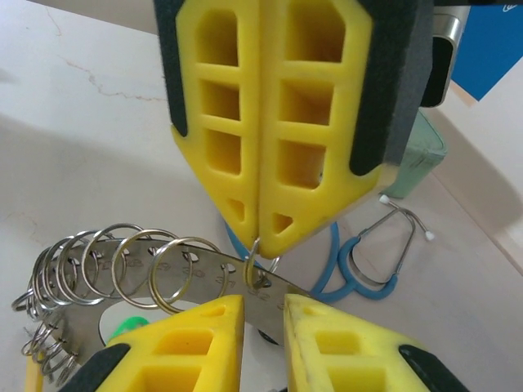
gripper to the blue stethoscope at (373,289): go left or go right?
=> Right.
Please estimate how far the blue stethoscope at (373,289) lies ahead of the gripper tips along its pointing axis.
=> About 18.0 centimetres.
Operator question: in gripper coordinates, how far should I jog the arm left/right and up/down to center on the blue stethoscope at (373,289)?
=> Right 11.2 centimetres, then down 15.9 centimetres.
